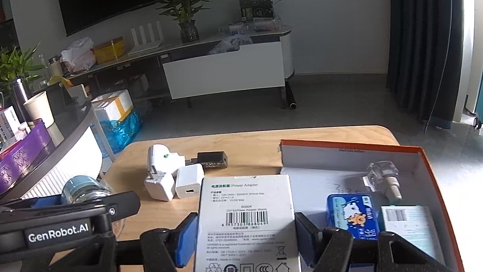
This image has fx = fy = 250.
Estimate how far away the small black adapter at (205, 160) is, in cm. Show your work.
Physical size ≈ 7.1 cm
Edges: (186, 161), (227, 159)
Apparent size = √((227 - 186)² + (161 - 159)²) = 41 px
Depth = focal length × physical size / apparent size = 250 × 7.1 / 41 = 43.3 cm
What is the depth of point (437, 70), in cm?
88.9
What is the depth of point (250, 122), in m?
1.311
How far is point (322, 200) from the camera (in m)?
0.331
